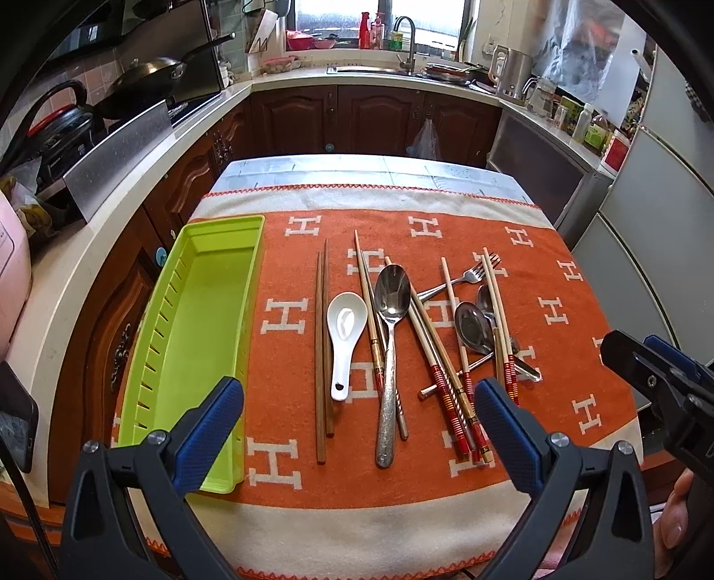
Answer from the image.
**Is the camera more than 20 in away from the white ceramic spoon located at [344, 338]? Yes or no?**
no

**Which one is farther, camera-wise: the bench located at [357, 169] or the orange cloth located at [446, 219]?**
bench

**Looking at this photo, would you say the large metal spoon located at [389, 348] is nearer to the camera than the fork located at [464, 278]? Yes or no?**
yes

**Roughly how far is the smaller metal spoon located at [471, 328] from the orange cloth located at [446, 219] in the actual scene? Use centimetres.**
20.6

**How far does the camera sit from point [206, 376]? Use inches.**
9.3

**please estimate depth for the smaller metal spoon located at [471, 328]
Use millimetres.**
263

